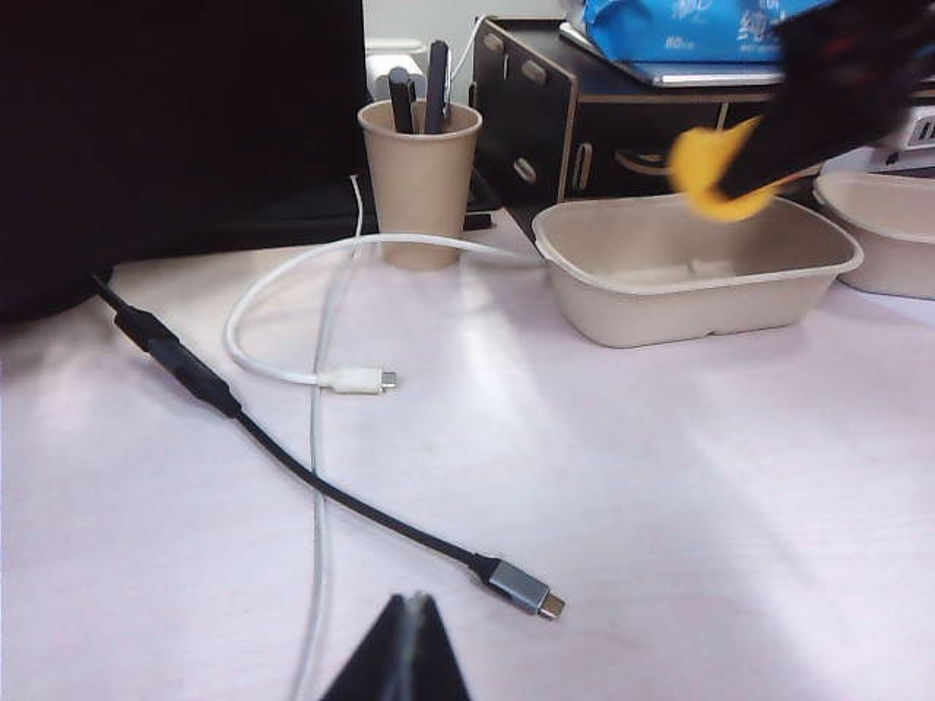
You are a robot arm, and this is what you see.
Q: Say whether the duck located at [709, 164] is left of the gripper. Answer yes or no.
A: no
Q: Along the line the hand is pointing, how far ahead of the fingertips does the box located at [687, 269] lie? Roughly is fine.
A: 36 cm
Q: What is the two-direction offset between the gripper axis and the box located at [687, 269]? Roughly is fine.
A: right by 15 cm, then down by 9 cm
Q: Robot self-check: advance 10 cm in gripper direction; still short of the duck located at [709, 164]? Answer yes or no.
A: yes
